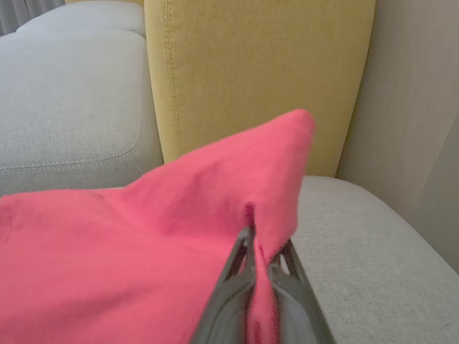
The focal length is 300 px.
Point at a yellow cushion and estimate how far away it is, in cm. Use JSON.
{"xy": [258, 29], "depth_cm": 37.3}
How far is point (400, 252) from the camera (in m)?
0.301
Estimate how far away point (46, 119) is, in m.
0.520
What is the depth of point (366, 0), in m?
0.397
